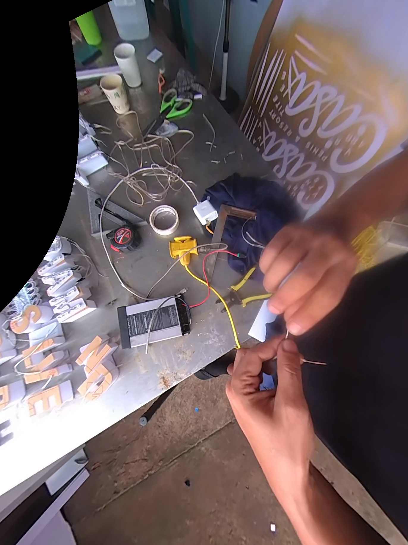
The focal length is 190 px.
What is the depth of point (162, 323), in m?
0.50
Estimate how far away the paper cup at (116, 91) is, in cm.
67.9
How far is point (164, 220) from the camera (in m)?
0.59
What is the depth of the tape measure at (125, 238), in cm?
58.9
